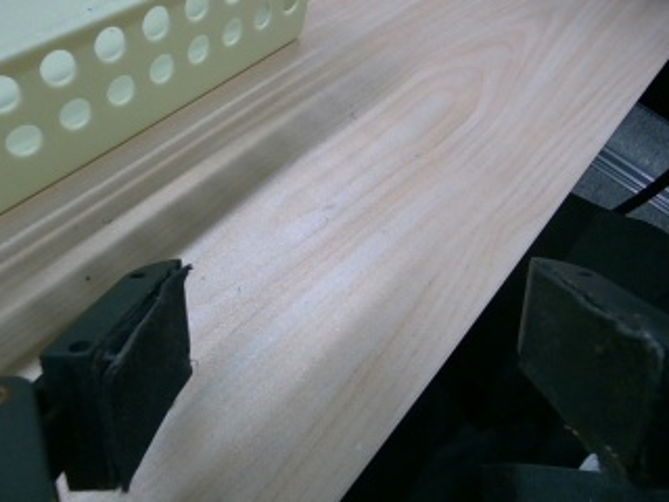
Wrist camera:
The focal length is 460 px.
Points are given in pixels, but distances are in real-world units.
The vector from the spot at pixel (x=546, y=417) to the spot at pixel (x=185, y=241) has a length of 22.4 cm.
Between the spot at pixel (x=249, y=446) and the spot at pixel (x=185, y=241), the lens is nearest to the spot at pixel (x=249, y=446).
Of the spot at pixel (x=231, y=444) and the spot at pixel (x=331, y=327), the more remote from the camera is the spot at pixel (x=331, y=327).
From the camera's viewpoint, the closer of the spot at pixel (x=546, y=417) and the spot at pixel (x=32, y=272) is the spot at pixel (x=32, y=272).
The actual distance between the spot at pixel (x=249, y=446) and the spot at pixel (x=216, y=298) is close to 4.1 cm.
